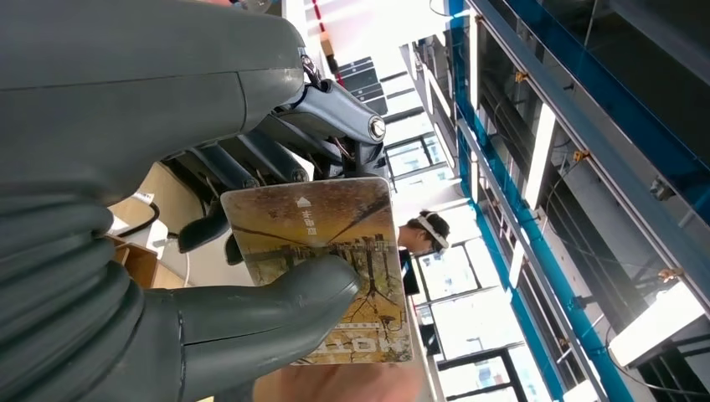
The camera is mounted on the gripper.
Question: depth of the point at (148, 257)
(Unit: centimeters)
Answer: 37.1

